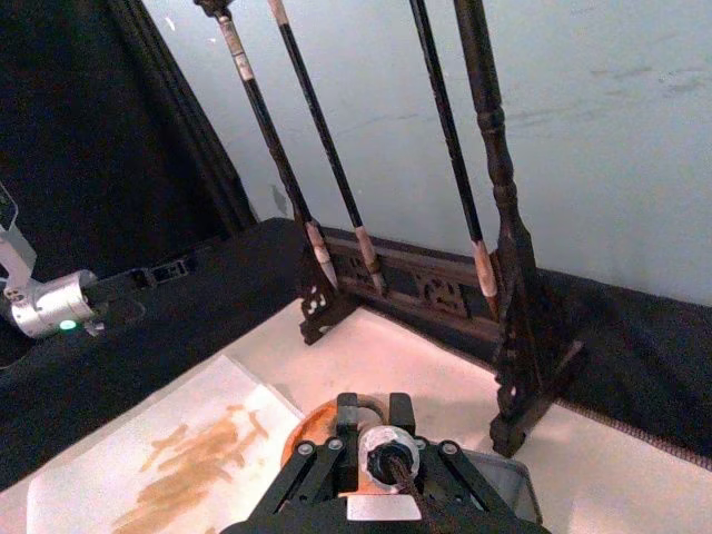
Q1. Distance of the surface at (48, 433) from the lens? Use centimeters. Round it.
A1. 53 centimeters or so.

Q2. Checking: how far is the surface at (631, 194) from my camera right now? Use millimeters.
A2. Its depth is about 341 millimeters.

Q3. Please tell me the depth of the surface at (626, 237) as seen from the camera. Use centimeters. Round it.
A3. It's 36 centimeters away.

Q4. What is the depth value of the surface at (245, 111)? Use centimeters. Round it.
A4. 85 centimeters.

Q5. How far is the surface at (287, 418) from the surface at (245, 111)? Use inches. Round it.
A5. Around 26 inches.

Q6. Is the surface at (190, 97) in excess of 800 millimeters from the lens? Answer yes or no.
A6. yes

